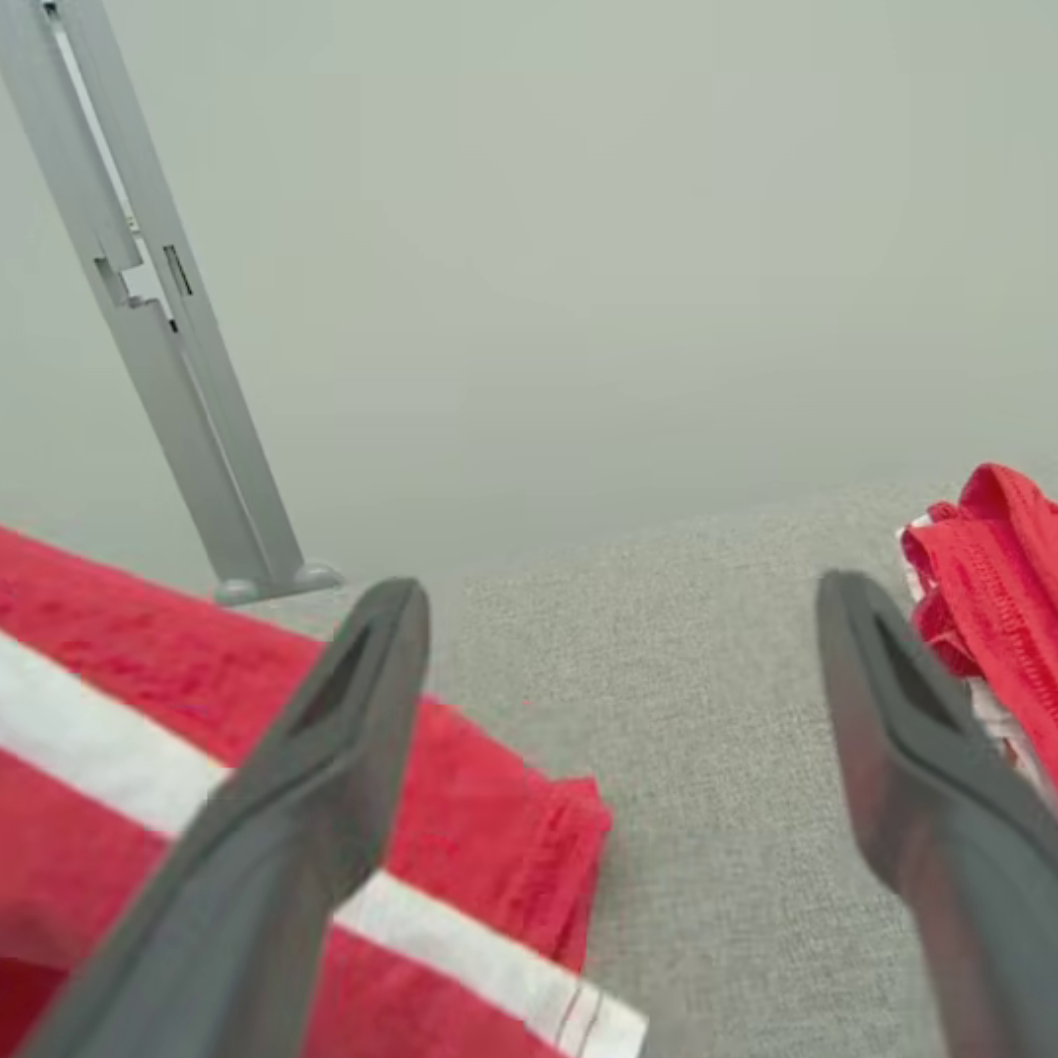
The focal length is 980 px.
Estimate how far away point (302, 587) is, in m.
0.803
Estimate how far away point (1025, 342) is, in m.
0.730
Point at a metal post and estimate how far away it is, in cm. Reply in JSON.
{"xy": [64, 123], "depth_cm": 64.3}
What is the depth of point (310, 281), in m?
0.695
